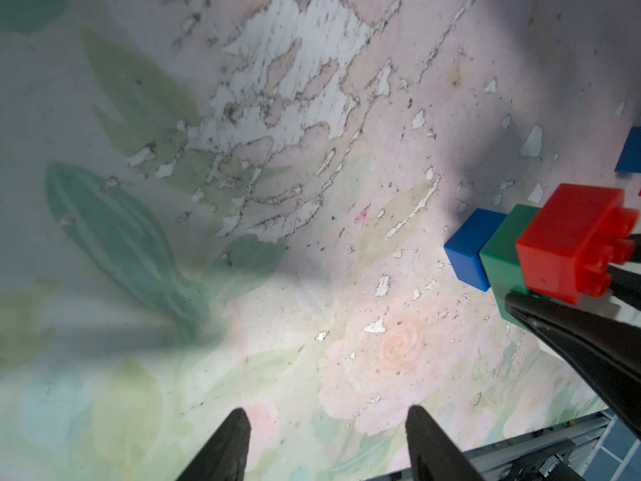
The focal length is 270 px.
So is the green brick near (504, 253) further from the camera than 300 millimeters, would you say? No.
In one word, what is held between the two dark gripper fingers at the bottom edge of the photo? Nothing
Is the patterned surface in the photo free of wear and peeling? No, the surface is visibly worn and peeling in places.
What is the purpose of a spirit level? A spirit level is used to check whether a surface is horizontal or vertical.
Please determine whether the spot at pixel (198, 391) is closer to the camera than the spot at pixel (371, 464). Yes.
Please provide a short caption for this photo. Colorful toy bricks on a worn floral surface
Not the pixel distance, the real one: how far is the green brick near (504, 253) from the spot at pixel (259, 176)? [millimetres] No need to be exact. 113 millimeters.
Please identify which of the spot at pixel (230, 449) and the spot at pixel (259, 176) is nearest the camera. The spot at pixel (230, 449).
